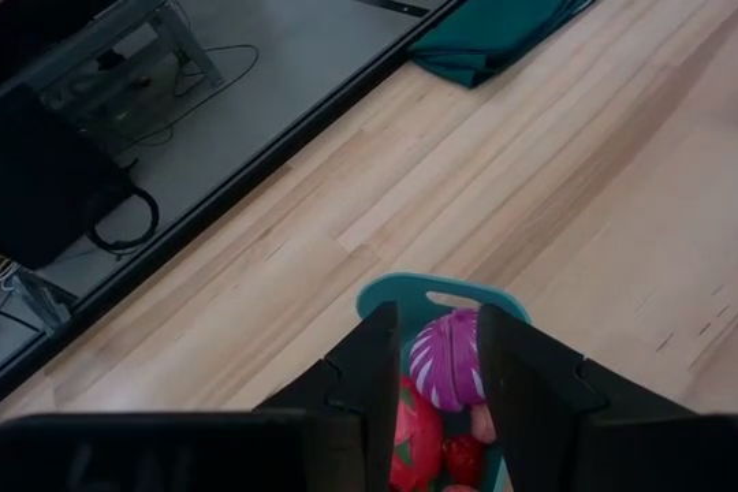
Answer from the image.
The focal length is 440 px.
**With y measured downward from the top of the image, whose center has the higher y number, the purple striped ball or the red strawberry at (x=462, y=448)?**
the red strawberry

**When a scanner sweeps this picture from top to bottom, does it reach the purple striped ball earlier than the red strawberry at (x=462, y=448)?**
yes

